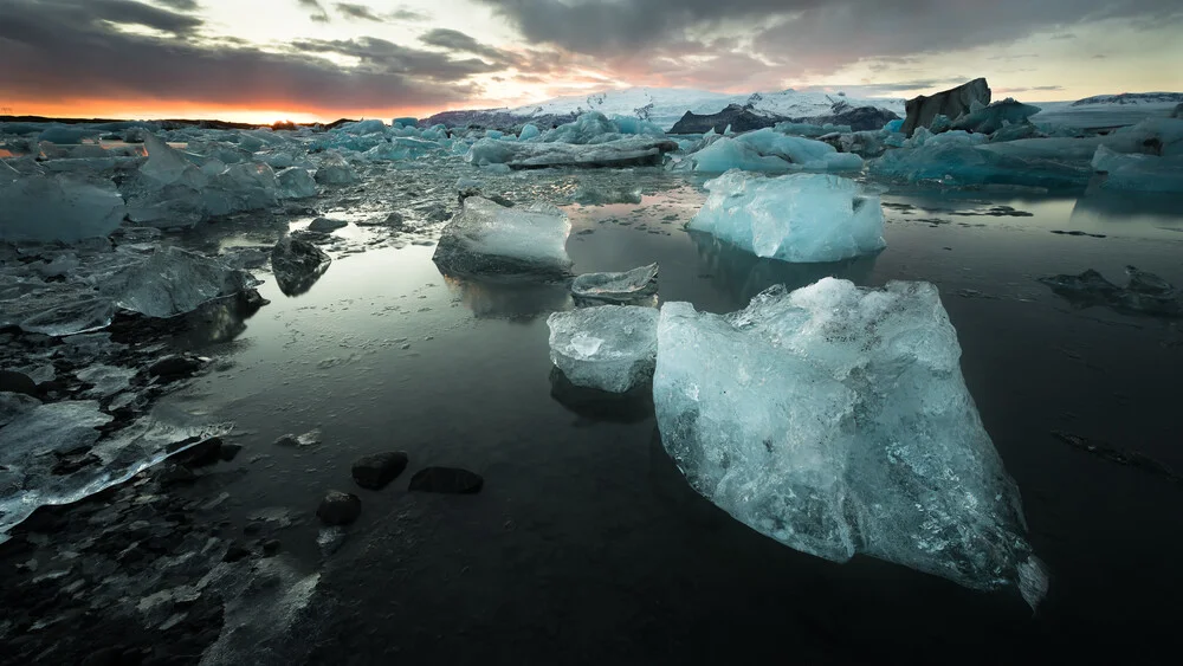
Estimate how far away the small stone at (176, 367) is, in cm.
239.1
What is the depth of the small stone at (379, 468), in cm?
163.1
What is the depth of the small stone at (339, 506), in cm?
147.5
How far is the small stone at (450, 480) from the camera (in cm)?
160.1
